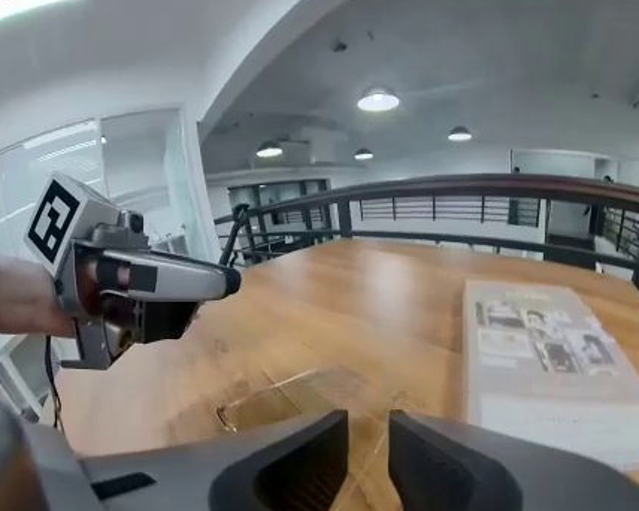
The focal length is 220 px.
distant one of point <505, 130>, point <363, 154> = Point <363, 154>.
camera range to point <215, 275> = 17.7 cm.
point <508, 380> camera depth = 11.2 cm.
point <299, 289> vs point <448, 308> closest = Point <448, 308>.
point <290, 166> distance to camera = 556.2 cm.
